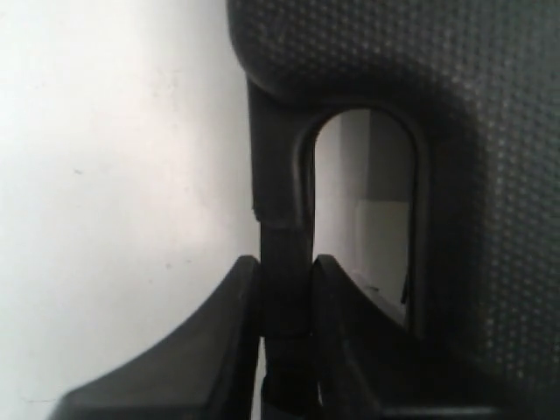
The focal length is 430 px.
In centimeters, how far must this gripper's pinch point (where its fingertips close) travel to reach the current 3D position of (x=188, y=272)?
5.1

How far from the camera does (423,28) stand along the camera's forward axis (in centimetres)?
7.0

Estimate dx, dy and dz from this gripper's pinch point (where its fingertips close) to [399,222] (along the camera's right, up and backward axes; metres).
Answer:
(0.037, 0.024, -0.019)

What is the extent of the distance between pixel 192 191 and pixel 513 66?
0.11m

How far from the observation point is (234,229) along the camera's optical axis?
0.15 meters

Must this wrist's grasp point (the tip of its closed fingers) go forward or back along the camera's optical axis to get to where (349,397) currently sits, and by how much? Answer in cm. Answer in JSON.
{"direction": "back", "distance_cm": 5.5}

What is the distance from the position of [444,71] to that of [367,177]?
69mm

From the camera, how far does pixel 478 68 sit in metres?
0.07

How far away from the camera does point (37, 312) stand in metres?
0.17

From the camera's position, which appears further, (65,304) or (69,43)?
(65,304)

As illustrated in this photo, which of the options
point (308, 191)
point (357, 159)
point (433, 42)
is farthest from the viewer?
point (357, 159)

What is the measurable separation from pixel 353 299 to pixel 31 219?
5.24 inches

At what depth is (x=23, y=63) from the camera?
6.00 inches

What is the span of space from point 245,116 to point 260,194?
0.152 feet

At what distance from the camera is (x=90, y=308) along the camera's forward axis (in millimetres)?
168

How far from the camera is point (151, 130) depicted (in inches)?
5.85

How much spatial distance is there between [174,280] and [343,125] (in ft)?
0.27

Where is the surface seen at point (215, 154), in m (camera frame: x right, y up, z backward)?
(-0.021, 0.013, -0.146)

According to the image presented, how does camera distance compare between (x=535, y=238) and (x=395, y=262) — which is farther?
(x=395, y=262)

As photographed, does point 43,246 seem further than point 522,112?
Yes

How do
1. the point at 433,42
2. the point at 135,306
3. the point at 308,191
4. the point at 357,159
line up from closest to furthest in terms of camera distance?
the point at 433,42 < the point at 308,191 < the point at 357,159 < the point at 135,306

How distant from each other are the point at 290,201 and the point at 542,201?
0.05m

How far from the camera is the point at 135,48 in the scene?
0.472ft

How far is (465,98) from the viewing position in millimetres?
71

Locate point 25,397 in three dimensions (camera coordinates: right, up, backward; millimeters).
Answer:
(-107, -87, -184)

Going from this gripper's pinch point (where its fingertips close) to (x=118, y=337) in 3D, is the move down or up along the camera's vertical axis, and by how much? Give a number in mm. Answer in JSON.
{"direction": "down", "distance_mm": 23}

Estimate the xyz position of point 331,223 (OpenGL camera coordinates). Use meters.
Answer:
(0.017, -0.010, -0.143)
